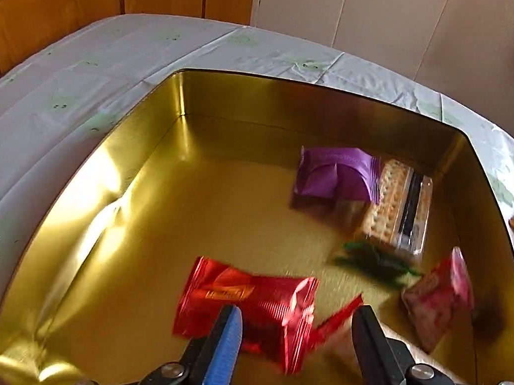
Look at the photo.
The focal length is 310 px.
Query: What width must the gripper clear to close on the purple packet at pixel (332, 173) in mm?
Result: 39
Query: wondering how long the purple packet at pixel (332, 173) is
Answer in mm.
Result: 61
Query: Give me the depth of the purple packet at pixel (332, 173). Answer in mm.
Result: 215
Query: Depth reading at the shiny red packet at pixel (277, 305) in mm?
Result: 149
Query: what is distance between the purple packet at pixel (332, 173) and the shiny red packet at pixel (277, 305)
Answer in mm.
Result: 108
